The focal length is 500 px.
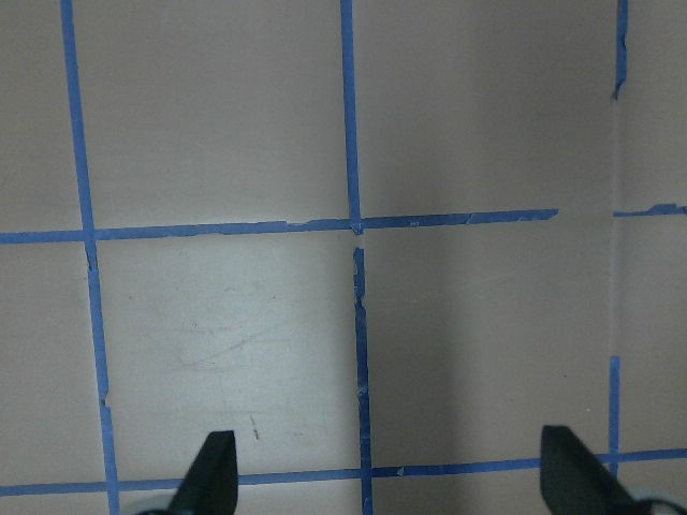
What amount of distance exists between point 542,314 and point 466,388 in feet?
0.330

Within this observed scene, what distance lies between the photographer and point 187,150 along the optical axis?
0.446m

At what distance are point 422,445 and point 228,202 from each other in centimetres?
29.5

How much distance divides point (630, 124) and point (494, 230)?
156mm

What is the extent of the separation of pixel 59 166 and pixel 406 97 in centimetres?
31.7

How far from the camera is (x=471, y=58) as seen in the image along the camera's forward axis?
44.4 cm

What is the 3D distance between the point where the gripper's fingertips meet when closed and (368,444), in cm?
34.0

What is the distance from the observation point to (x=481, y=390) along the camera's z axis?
0.475 meters

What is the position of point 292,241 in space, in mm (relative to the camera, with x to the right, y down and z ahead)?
(-50, -16, 457)

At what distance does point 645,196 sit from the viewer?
18.15 inches

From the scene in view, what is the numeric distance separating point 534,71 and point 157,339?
0.422 metres

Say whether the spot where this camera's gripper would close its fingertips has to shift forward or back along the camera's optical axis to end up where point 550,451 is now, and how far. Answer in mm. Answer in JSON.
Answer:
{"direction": "back", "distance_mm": 23}

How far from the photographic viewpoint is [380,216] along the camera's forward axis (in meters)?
0.457

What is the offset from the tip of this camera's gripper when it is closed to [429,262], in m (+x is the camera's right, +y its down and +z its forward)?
(0.065, -0.055, 0.302)

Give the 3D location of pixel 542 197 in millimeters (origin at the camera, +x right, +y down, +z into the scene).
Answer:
(181, -57, 459)

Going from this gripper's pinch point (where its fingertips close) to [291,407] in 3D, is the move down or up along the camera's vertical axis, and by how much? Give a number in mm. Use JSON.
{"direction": "down", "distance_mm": 83}

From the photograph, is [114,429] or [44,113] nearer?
[44,113]

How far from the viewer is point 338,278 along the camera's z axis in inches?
18.17

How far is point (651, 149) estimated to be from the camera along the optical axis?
45.7cm

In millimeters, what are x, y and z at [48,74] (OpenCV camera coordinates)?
(-262, -163, 436)

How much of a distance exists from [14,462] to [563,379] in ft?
1.735

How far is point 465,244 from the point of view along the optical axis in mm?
461

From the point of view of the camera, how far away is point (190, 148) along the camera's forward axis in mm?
446
